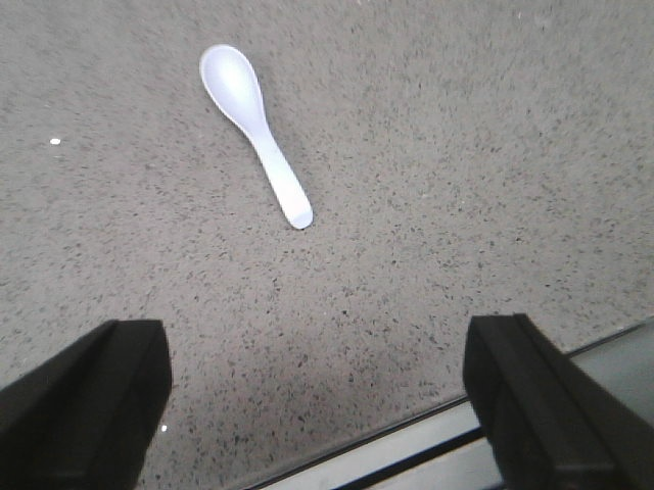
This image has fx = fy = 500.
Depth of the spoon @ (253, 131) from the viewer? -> Around 33.7 centimetres.
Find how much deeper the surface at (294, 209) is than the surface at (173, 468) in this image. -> Around 4.8 centimetres.
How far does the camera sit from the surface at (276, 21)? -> Around 40.4 centimetres.
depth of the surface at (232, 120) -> Around 34.8 centimetres.
